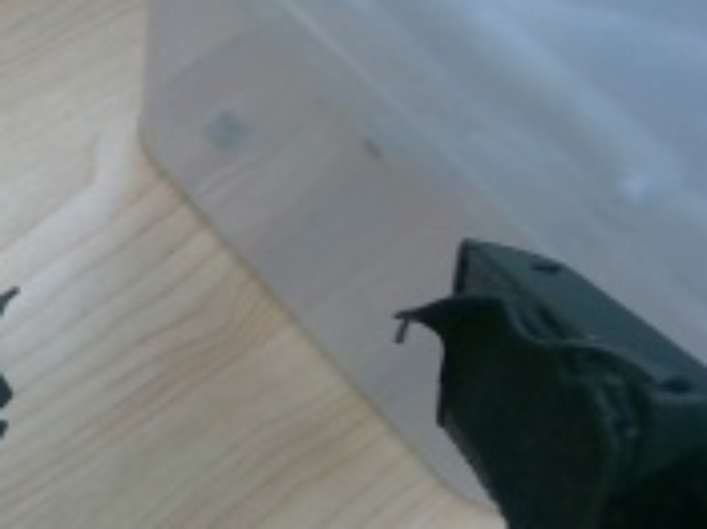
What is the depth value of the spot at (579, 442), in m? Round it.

0.09 meters

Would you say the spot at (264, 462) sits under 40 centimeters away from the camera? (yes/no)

Yes

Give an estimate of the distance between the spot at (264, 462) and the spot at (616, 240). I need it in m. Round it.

0.11 meters

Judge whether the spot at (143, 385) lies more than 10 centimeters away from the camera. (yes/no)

Yes

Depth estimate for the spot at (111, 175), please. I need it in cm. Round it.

26 centimeters

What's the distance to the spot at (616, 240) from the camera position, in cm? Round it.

16 centimeters

